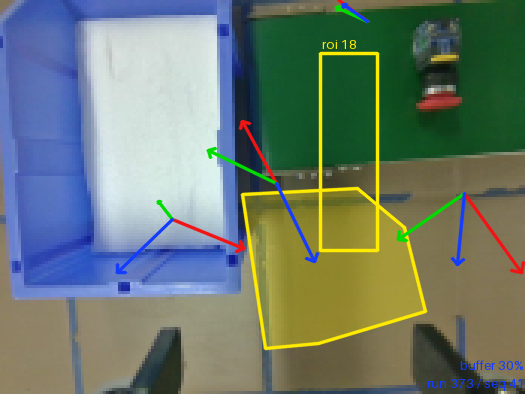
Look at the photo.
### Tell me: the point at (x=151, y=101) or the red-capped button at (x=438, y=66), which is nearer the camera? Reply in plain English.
The red-capped button at (x=438, y=66) is the nearer one.

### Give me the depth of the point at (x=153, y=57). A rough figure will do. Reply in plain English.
Maybe 421 millimetres.

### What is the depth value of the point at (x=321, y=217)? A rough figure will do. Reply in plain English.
That's 449 millimetres.

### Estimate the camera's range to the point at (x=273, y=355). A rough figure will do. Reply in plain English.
Close to 466 millimetres.

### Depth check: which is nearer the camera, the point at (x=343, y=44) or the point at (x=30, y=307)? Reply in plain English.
The point at (x=343, y=44), by the look of it.

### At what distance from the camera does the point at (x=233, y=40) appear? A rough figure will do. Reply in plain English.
Estimated at 330 millimetres.

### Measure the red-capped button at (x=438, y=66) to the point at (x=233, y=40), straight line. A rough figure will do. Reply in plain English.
Best guess: 193 millimetres.

